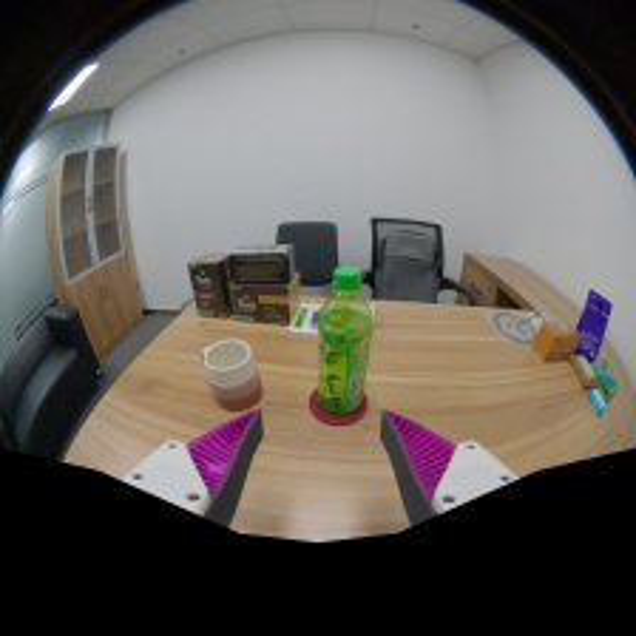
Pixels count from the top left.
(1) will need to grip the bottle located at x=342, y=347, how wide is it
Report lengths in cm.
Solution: about 5.8 centimetres
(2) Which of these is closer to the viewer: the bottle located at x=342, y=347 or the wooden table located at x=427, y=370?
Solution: the bottle
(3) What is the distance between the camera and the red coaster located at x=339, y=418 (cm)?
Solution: about 32.7 centimetres
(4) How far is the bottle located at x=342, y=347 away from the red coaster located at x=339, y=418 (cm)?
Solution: about 12.1 centimetres
